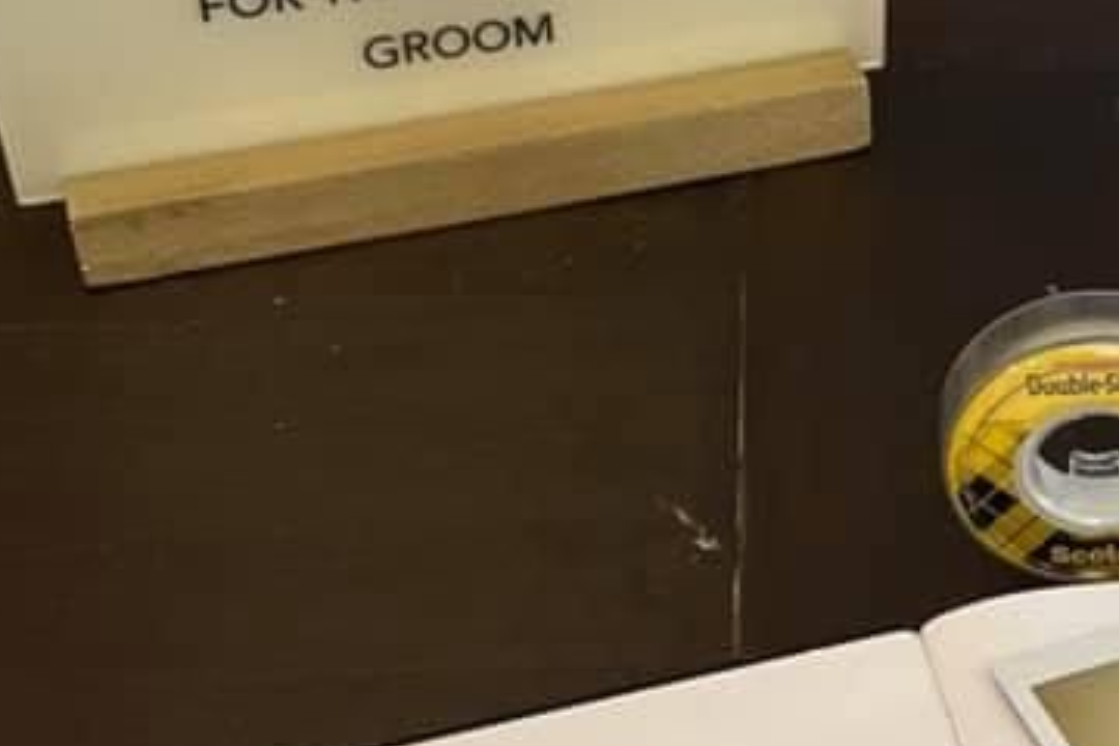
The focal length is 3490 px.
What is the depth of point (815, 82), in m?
0.797
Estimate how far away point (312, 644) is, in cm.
66.4
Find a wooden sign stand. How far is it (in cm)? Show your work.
Position in the image: (461, 169)
Endpoints: (69, 231), (865, 94)
Apparent size = sqrt((865 - 69)**2 + (231 - 94)**2) = 808 px
Physical size ~ 17.8 cm
Depth = focal length * physical size / apparent size = 3490 * 17.8 / 808 = 76.9 cm
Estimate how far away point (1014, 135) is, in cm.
81.6
